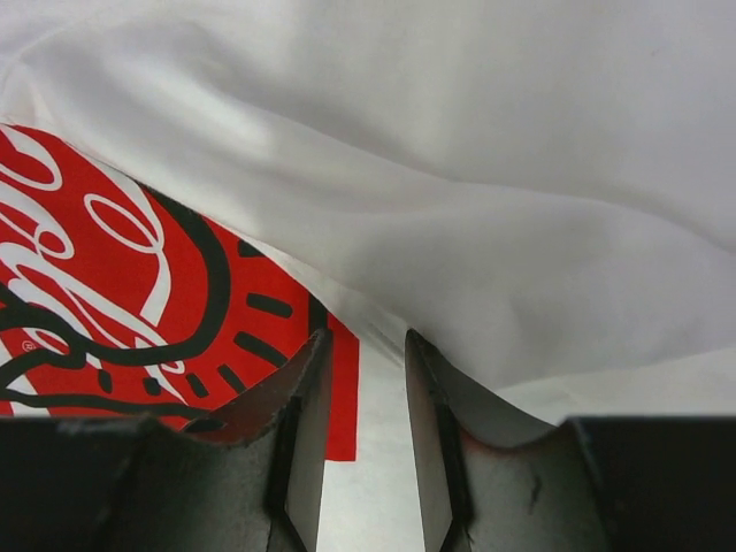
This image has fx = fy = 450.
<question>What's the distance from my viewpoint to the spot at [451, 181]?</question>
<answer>Roughly 5.2 in.</answer>
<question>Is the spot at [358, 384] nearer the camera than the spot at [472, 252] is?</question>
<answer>No.</answer>
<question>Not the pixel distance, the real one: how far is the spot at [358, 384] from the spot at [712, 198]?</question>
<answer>Roughly 4.8 in.</answer>
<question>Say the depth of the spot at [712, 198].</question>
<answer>Roughly 4.8 in.</answer>
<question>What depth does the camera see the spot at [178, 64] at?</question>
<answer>Roughly 4.8 in.</answer>
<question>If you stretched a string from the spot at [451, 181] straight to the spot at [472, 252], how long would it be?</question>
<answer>Roughly 0.9 in.</answer>
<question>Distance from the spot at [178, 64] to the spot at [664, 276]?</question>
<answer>Roughly 5.9 in.</answer>
